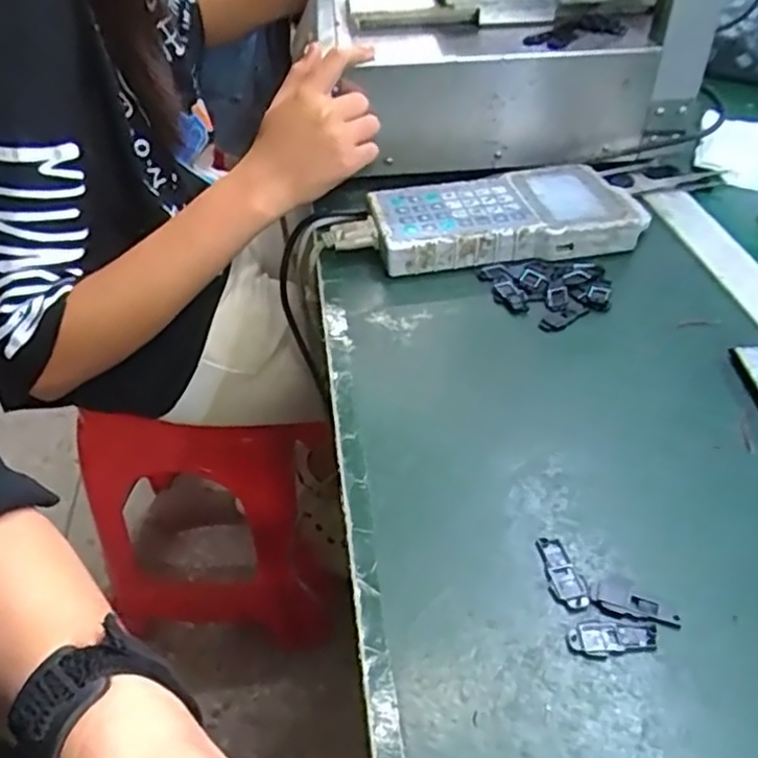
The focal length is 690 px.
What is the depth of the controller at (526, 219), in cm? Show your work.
Edge pixels: (378, 239), (645, 209)
True size ≈ 22.2 cm
Size in pixels = √((645 - 378)² + (239 - 209)²) = 269 px
Depth = focal length · true size / size in pixels = 690 · 22.2 / 269 = 56.9 cm
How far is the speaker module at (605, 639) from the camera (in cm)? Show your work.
Edge pixels: (565, 639), (656, 639)
True size ≈ 4.1 cm
Size in pixels = 656 - 565 = 91 px
Depth = focal length · true size / size in pixels = 690 · 4.1 / 91 = 31.1 cm
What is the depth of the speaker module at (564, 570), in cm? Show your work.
Edge pixels: (538, 538), (582, 610)
True size ≈ 4.1 cm
Size in pixels = √((582 - 538)² + (610 - 538)²) = 84 px
Depth = focal length · true size / size in pixels = 690 · 4.1 / 84 = 33.7 cm
